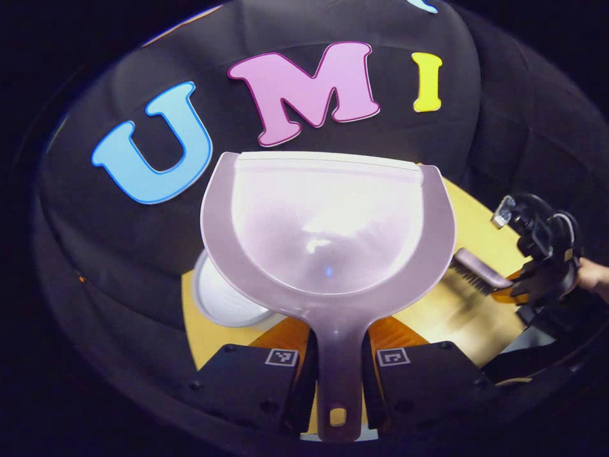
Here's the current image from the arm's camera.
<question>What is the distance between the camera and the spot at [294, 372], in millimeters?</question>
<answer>Maybe 57mm.</answer>
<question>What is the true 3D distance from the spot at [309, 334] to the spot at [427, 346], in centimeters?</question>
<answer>Straight line: 5.7cm.</answer>
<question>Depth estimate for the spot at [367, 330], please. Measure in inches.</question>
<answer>It's about 3.5in away.</answer>
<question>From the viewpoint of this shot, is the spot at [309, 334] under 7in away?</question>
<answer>Yes</answer>
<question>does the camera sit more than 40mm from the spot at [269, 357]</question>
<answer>Yes</answer>
